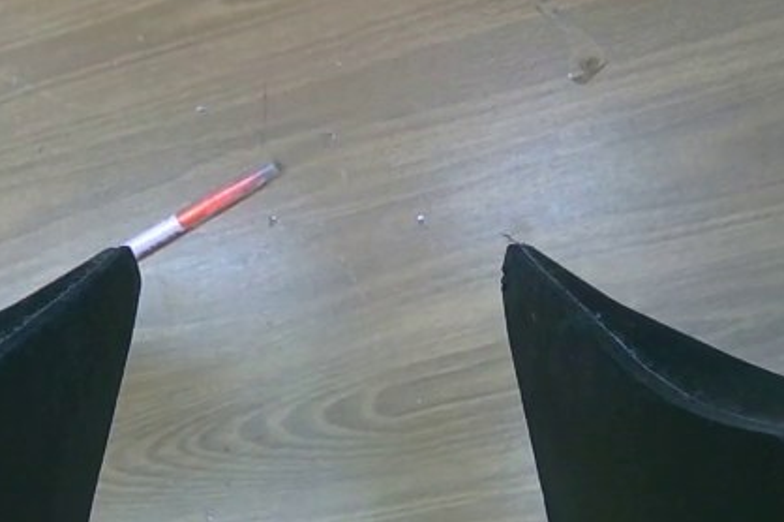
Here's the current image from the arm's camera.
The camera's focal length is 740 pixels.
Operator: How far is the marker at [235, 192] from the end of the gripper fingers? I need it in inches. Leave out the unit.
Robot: 8.4
